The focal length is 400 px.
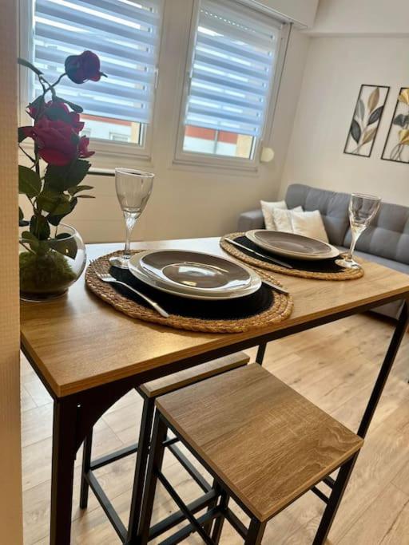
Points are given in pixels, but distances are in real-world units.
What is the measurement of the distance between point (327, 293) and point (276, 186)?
11.3 ft

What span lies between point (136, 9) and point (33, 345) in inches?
112

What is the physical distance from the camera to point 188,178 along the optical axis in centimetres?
351

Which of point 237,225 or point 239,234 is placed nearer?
point 239,234

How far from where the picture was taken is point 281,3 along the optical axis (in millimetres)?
3363

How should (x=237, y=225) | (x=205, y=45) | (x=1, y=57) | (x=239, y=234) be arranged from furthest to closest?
(x=237, y=225) → (x=205, y=45) → (x=239, y=234) → (x=1, y=57)

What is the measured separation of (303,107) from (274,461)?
12.7ft

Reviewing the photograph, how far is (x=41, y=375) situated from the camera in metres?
0.62

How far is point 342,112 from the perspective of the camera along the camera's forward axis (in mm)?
3807

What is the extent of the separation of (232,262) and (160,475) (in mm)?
605

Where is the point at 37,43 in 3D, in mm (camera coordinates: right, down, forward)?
(-1017, -1399, 2457)

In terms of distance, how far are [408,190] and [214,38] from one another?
2.07m

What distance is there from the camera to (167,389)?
3.77ft

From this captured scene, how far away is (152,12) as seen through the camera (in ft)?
9.29

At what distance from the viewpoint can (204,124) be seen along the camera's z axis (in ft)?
11.2

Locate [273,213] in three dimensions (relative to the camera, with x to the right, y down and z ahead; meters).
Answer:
(0.60, -0.52, 3.51)

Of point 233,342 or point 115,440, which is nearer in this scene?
point 233,342

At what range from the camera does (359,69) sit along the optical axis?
365 centimetres

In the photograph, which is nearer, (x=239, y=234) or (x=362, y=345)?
(x=239, y=234)

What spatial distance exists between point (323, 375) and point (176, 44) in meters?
2.57

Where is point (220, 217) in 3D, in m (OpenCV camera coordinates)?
(0.15, -0.53, 3.90)

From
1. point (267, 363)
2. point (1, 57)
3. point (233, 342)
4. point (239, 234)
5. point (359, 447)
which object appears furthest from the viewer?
point (267, 363)

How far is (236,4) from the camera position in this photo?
10.7 ft
